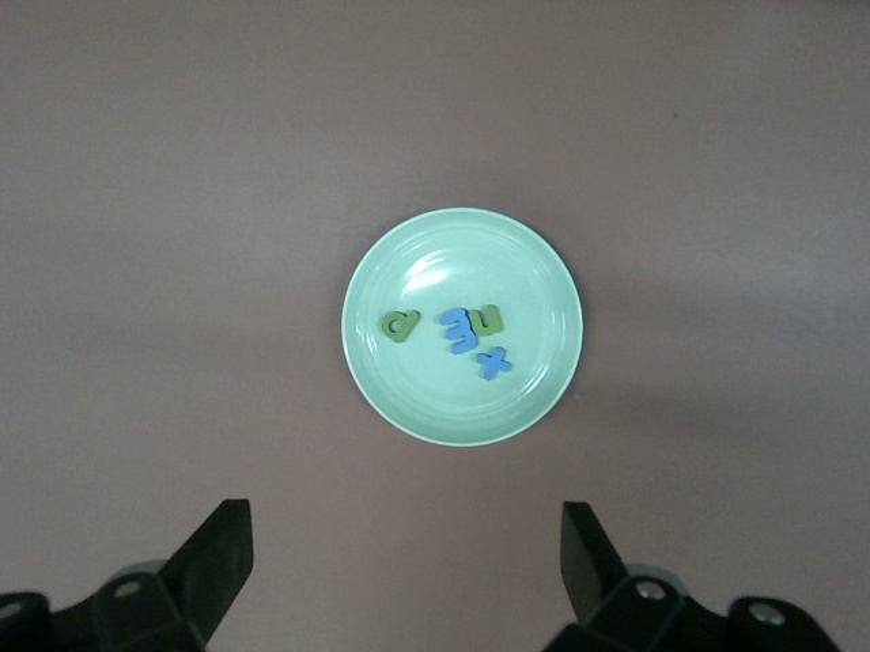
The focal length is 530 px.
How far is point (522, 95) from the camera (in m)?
0.435
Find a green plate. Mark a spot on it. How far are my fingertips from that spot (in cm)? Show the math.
Where the fingertips would meet: pixel (406, 531), depth ~ 16.4 cm
Green plate: pixel (469, 258), depth ~ 45.0 cm
Forward = object depth - fingertip depth = 45.0 - 16.4 = 28.6 cm
Right of the fingertips ~ 3.6 cm
Down from the fingertips ~ -12.5 cm
Distance = sqrt(forward**2 + right**2 + down**2) = sqrt(28.6**2 + 3.6**2 + (-12.5)**2) = 31.4 cm
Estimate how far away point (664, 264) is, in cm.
44.0
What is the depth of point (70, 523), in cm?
53.3
